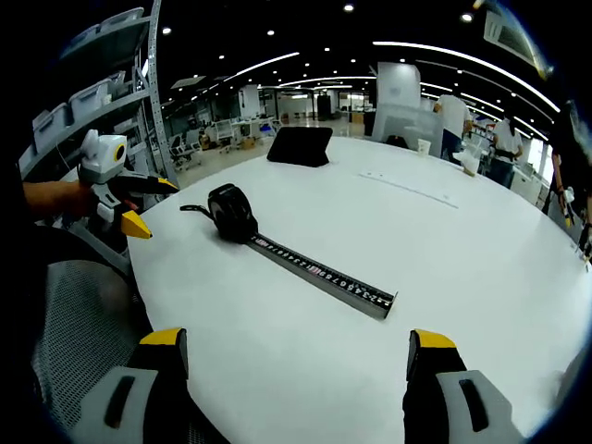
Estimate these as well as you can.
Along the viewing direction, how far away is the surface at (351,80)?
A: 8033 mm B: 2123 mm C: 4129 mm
C
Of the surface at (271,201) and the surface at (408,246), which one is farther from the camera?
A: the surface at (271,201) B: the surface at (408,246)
A
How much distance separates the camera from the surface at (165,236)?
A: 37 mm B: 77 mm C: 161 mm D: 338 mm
D
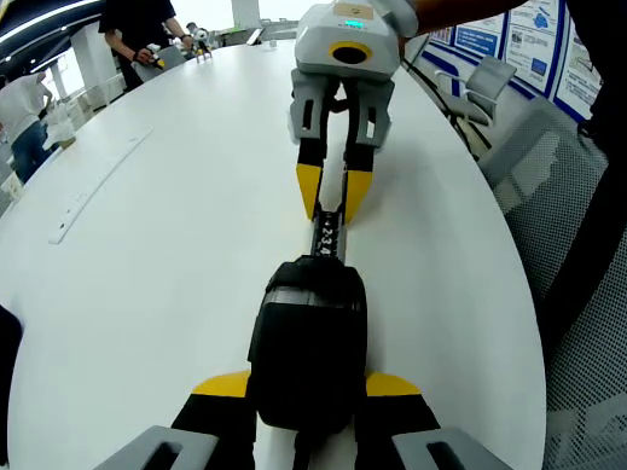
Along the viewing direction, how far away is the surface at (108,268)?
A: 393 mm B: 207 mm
B
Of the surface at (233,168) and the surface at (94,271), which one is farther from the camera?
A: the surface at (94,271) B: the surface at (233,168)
B
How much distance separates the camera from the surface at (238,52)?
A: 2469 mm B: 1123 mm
B
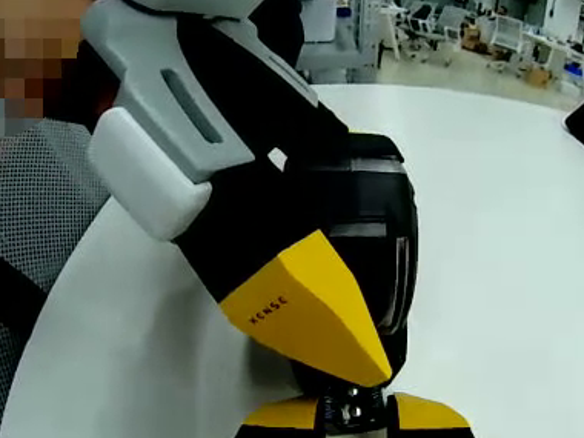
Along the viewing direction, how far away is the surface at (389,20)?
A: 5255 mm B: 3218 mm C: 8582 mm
B
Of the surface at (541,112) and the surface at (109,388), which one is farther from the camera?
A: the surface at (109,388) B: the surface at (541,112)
B
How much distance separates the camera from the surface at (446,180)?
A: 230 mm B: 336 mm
A
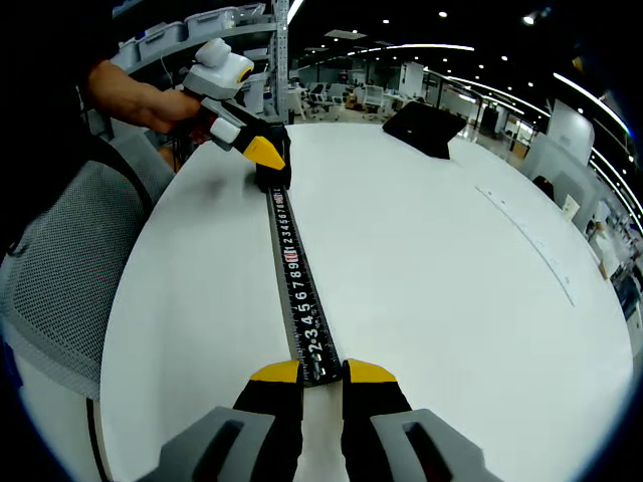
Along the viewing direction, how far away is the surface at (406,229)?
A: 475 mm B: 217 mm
B
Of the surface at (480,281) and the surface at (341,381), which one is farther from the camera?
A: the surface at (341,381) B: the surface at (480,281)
B
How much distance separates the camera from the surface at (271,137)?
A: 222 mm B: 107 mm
A
